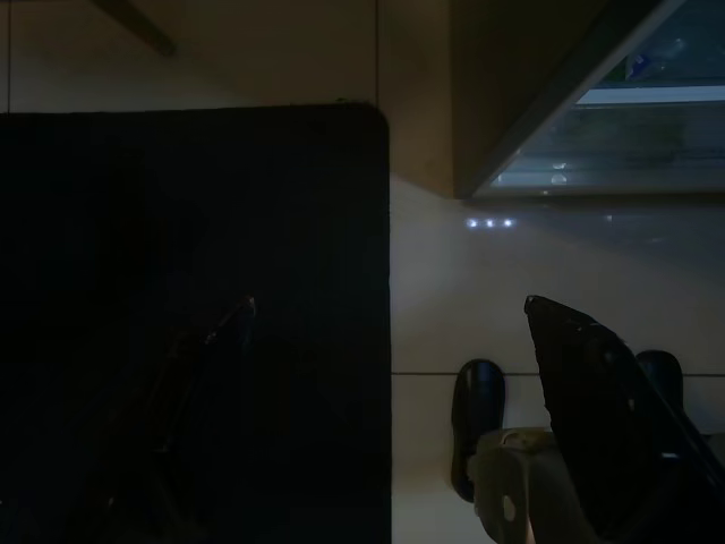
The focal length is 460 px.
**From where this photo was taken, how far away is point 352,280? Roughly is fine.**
approx. 665 mm

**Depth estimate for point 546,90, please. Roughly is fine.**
approx. 306 mm

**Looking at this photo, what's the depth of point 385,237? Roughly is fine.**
approx. 666 mm

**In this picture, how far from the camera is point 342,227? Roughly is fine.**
approx. 669 mm

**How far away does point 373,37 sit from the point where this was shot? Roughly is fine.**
approx. 687 mm

